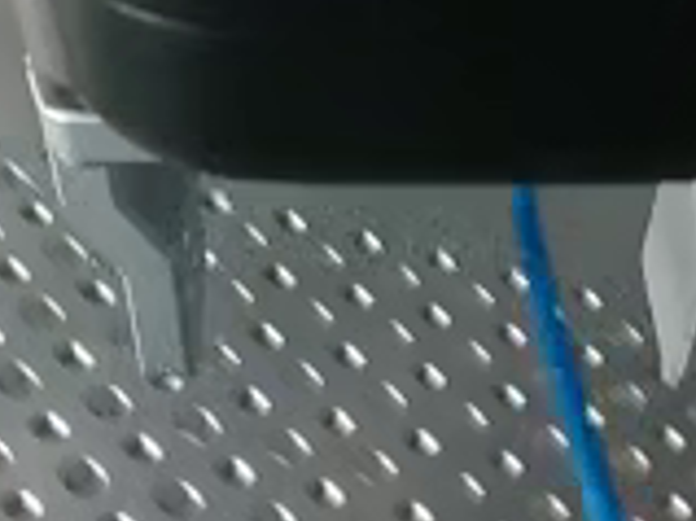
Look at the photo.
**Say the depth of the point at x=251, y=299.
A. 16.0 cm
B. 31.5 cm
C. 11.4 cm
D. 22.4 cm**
B. 31.5 cm

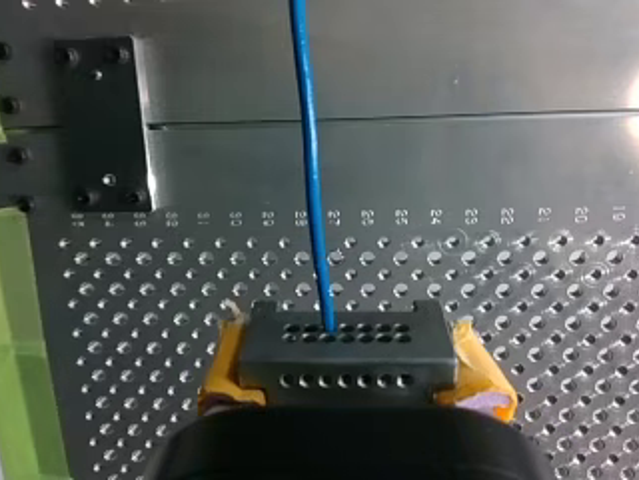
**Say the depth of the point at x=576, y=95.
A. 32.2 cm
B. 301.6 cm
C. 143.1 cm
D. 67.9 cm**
A. 32.2 cm

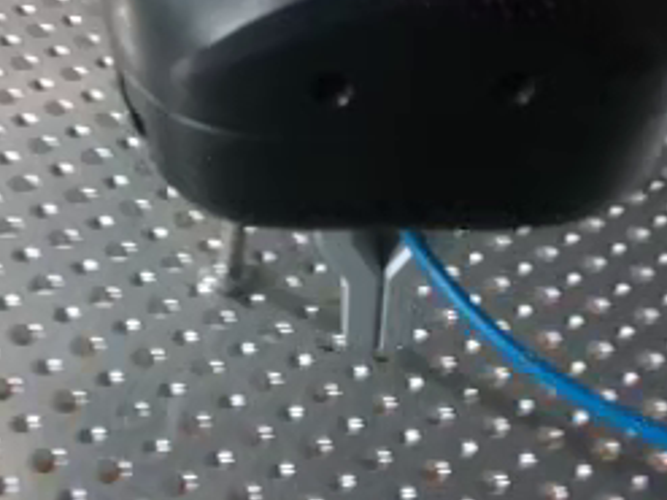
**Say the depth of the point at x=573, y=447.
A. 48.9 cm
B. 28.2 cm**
B. 28.2 cm

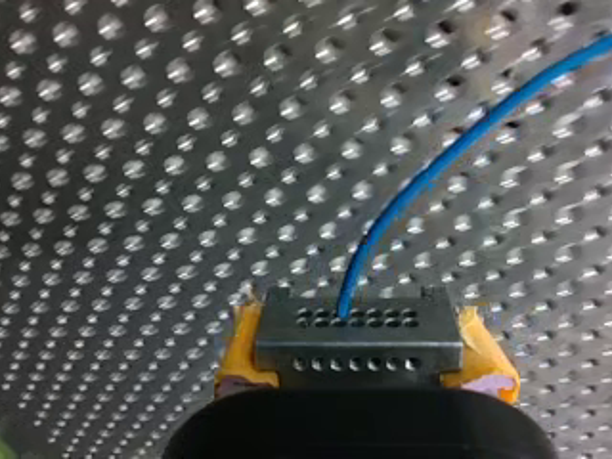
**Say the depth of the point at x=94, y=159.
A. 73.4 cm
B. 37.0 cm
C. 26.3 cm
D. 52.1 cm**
C. 26.3 cm

